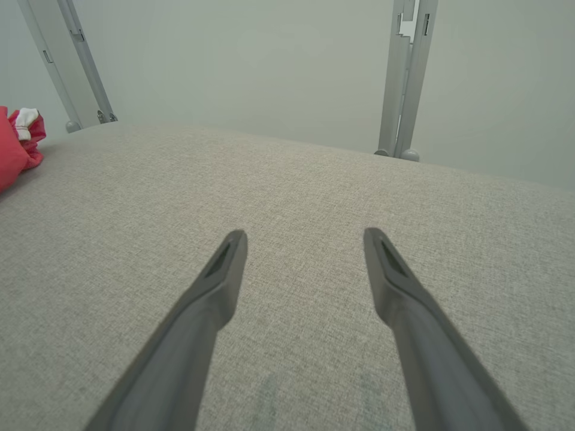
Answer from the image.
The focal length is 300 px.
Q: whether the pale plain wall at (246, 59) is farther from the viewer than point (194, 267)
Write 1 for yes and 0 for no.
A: 1
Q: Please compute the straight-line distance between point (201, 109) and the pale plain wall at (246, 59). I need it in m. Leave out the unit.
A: 0.230
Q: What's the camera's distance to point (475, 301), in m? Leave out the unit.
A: 0.175
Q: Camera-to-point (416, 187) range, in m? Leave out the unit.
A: 0.289
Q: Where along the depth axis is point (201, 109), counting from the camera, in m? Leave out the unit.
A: 0.877
